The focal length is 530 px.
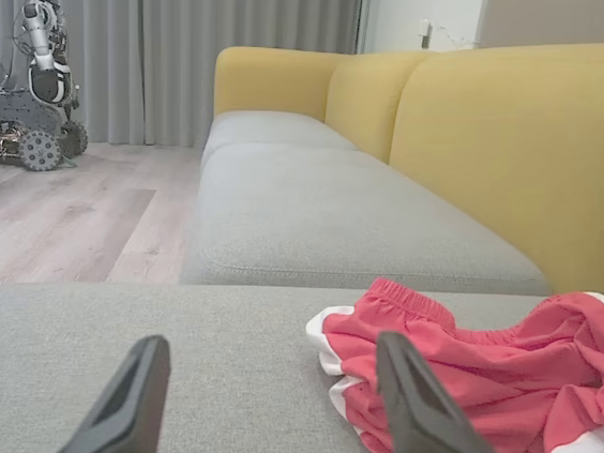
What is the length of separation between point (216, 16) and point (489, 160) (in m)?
2.919

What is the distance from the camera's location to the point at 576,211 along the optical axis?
0.840 meters

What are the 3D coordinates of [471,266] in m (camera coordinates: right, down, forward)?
(0.250, 0.060, 0.792)

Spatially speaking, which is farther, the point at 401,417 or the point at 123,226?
the point at 123,226

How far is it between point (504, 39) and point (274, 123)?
2.954 feet

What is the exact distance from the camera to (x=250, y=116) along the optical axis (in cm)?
254.7

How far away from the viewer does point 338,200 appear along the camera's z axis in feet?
3.259

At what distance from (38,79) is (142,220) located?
4.131 feet

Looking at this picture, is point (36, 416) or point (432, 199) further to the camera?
point (432, 199)

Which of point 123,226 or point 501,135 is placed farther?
point 123,226

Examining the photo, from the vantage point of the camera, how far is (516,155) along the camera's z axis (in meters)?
1.026

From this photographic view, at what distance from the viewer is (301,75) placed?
9.558 feet

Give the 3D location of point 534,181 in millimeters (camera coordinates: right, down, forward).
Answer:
(404, -75, 958)

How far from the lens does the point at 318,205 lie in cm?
95.1

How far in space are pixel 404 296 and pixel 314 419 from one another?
0.108 meters

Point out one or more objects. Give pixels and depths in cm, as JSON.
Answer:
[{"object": "garment", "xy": [526, 399], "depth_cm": 31.8}]

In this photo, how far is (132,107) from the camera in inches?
143.88

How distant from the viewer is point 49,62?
8.814 feet
